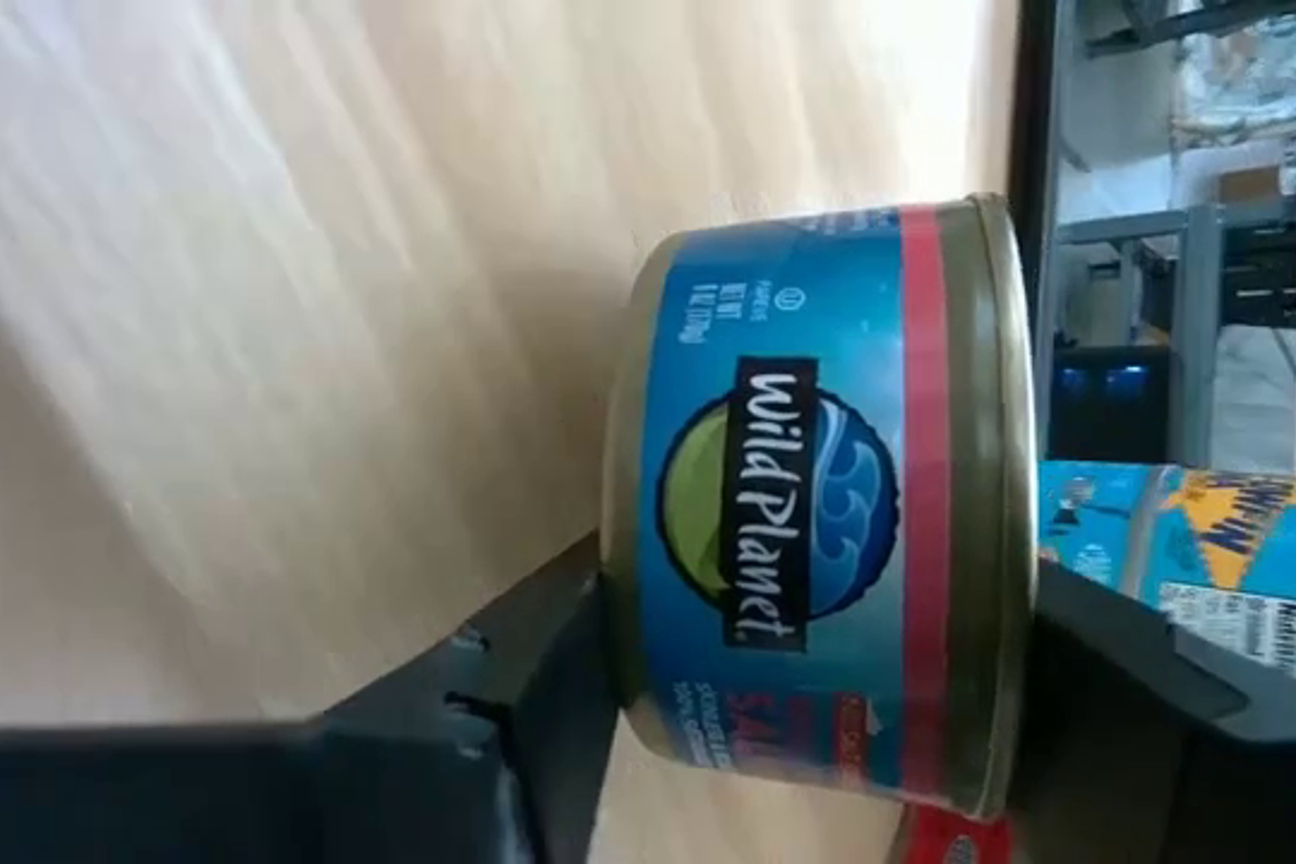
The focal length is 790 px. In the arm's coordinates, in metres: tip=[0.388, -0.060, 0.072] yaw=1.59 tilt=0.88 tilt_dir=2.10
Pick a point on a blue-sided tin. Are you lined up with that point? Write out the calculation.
Blue-sided tin: pixel (817, 507)
Where the gripper would land if it went straight down: (590, 537)
Gap right in the image ≈ -0.022 m, ignoring height (the point only appears right of the landing spot because of the viewpoint)
Gap up in the image ≈ 0.010 m
Image right, in the arm's axes = (cos(yaw), sin(yaw)) = (cos(1.59), sin(1.59)) = (-0.019, 1.000)
Image up, in the arm's axes = (-sin(yaw), cos(yaw)) = (-1.000, -0.019)
Move = gap right * image right + gap up * image up = -0.022 * (-0.019, 1.000) + 0.010 * (-1.000, -0.019) = (-0.010, -0.022) m
New position = tip + move = (0.388, -0.060) + (-0.010, -0.022) = (0.378, -0.082) m
Length of the move = sqrt((-0.010)^2 + (-0.022)^2) = 0.024 m
Lined up (within 0.02 m)? 0.024 >= 0.02, so no
